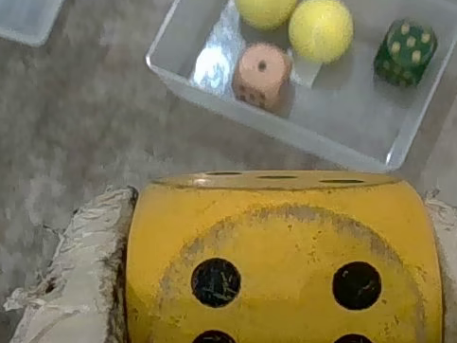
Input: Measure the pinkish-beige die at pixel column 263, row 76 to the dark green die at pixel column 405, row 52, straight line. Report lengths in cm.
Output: 14.2
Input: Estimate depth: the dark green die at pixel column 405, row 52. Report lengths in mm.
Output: 598
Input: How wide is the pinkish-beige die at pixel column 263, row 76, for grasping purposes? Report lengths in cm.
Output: 5.4
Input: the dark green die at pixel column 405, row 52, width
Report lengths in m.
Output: 0.051
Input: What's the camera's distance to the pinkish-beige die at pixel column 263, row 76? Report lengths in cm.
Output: 60.5
